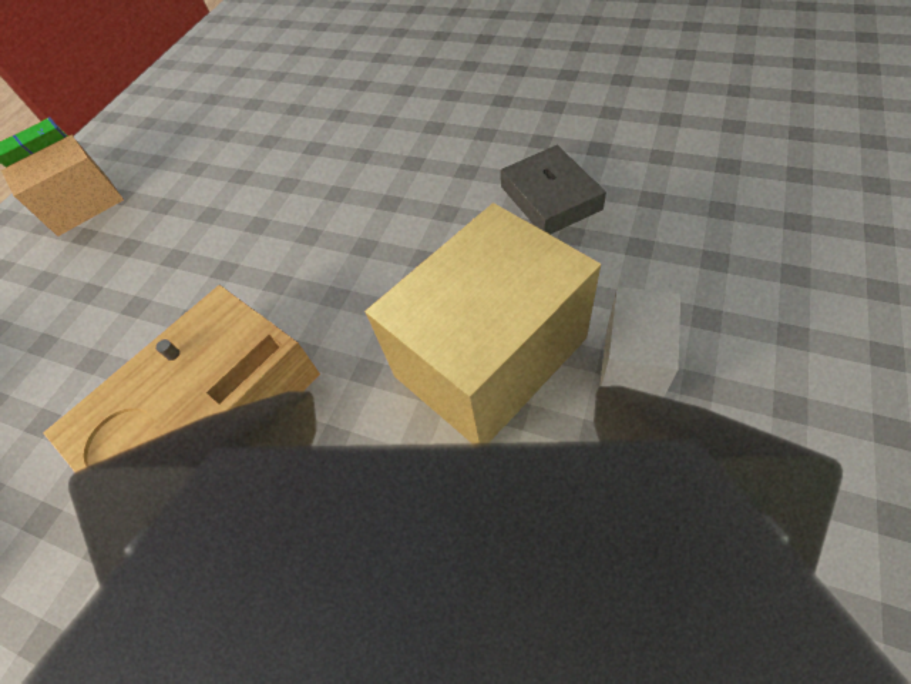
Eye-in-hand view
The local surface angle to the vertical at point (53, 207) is 0°.
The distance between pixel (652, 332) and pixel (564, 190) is 15.2 cm.
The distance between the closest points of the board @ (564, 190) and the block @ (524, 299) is 5.2 cm.
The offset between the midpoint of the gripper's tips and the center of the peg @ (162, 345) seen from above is 21.3 cm.
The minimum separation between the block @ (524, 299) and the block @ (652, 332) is 1.1 cm.
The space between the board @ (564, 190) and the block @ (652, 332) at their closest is 9.1 cm.
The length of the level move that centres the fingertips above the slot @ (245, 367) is 16.4 cm.
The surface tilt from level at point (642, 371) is 89°.
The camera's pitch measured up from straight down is 33°.
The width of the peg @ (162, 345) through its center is 0.9 cm.
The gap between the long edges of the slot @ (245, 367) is 1.3 cm.
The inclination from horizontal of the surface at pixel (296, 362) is 90°.
